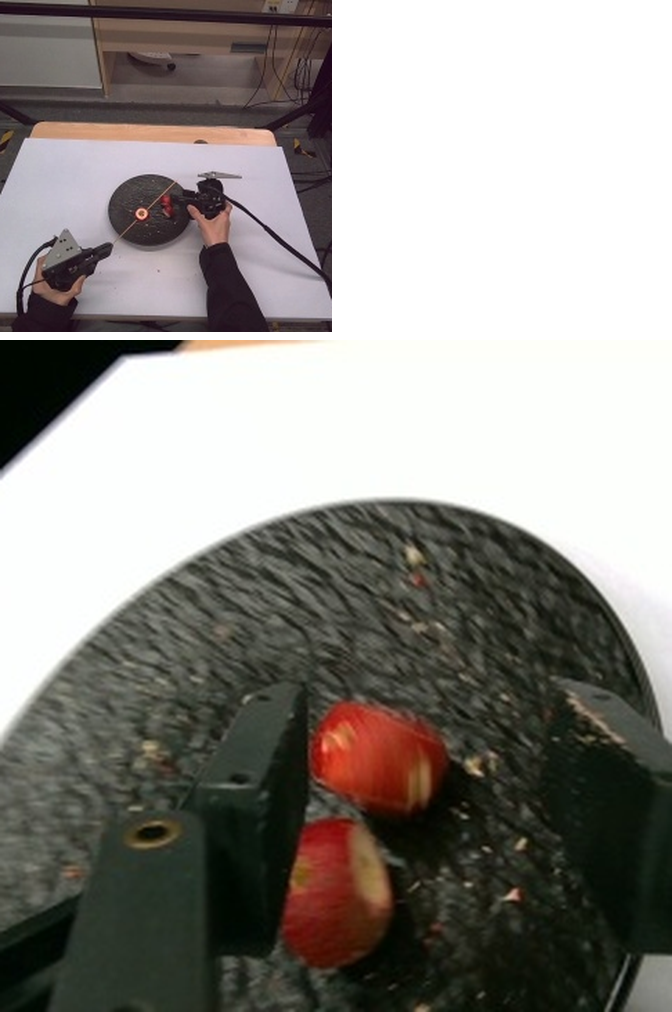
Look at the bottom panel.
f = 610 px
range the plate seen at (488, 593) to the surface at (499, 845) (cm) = 7.0
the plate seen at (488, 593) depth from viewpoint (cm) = 16.6
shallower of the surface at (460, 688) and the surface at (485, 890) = surface at (485, 890)
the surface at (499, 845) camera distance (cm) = 13.1
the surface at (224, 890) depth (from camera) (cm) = 7.1
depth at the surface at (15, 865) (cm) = 19.2
